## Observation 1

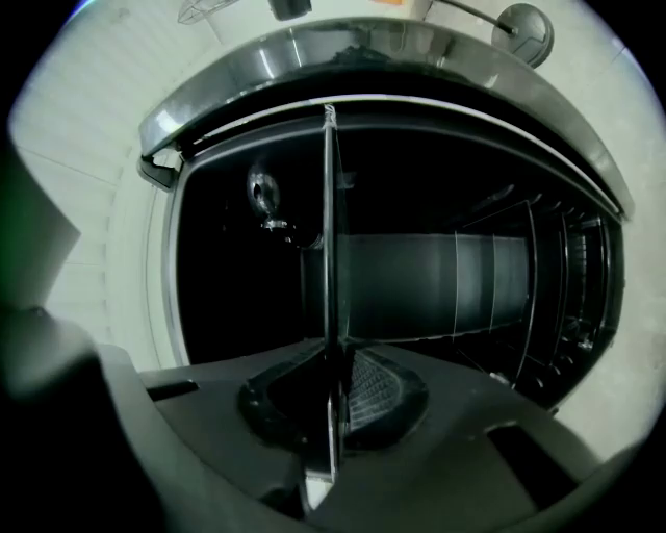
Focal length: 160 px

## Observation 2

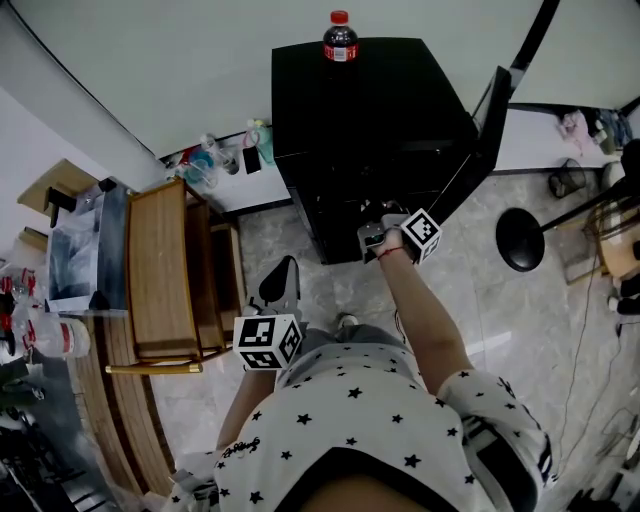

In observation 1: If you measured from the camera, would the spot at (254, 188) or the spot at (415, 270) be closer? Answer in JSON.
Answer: {"answer": "spot at (254, 188)"}
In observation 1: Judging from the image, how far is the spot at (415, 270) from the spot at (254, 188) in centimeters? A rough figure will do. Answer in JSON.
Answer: {"answer_cm": 36}
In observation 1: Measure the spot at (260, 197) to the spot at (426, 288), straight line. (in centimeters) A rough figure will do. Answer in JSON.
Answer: {"answer_cm": 38}
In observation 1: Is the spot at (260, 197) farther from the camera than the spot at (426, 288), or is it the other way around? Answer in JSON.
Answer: {"answer": "spot at (426, 288)"}
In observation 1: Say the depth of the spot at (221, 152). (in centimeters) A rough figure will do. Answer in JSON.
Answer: {"answer_cm": 10}
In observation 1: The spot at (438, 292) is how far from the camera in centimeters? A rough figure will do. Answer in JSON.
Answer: {"answer_cm": 35}
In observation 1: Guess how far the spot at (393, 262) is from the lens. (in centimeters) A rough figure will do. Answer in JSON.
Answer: {"answer_cm": 36}
